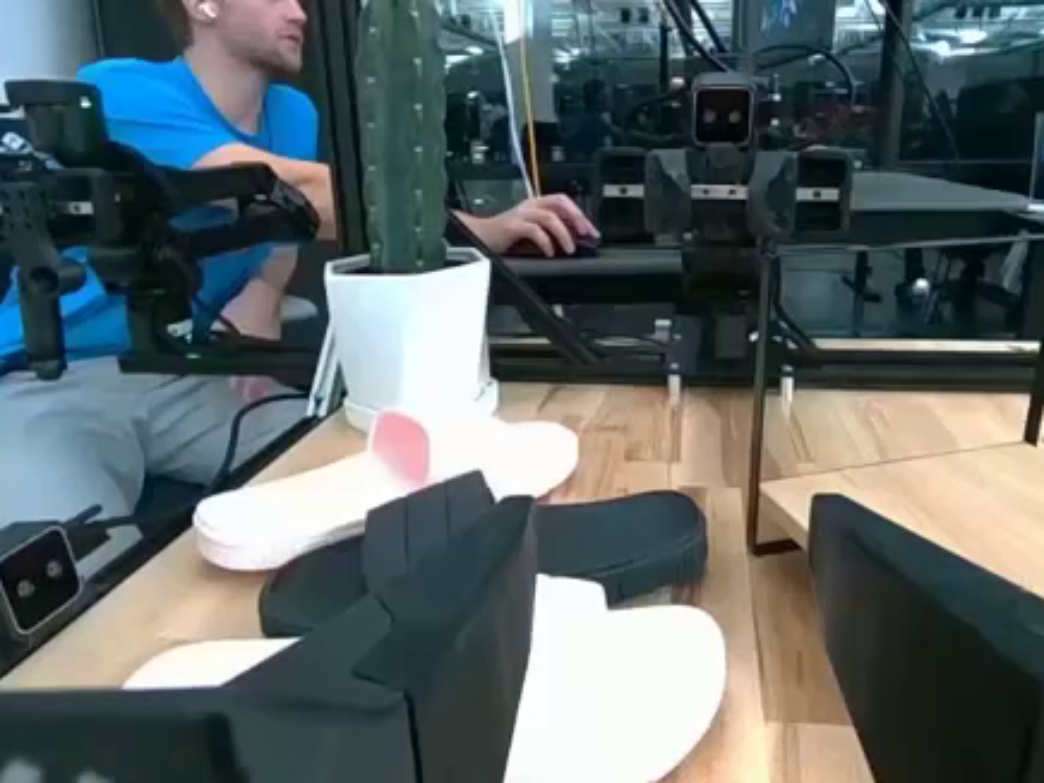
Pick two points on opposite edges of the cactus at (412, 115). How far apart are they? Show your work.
Actual size ≈ 6.1 cm
Edges: (361, 117), (443, 115)
Size in pixels = √((443 − 361)² + (117 − 115)²) = 82 px
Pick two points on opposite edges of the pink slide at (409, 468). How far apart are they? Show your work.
Actual size ≈ 25.4 cm
Edges: (195, 527), (563, 427)
Size in pixels = √((563 − 195)² + (527 − 427)²) = 381 px
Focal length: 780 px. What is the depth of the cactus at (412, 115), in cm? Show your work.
Distance from the camera = focal length × actual size ÷ size in pixels = 780 × 6.1 ÷ 82 = 58.0 cm
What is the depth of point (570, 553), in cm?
42.8
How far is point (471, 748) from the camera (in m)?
0.074
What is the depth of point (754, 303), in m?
0.744
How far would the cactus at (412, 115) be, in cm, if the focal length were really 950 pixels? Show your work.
Distance from the camera = focal length × actual size ÷ size in pixels = 950 × 6.1 ÷ 82 = 70.7 cm
